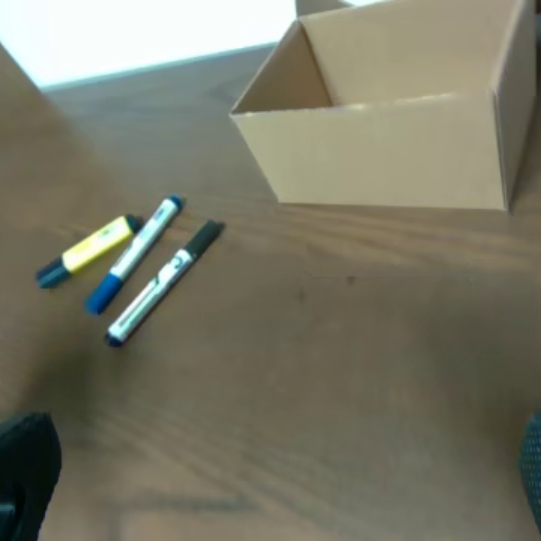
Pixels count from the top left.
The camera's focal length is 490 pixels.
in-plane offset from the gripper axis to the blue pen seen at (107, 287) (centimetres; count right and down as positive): (-16.4, 12.8)
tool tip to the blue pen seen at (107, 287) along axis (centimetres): 32.1
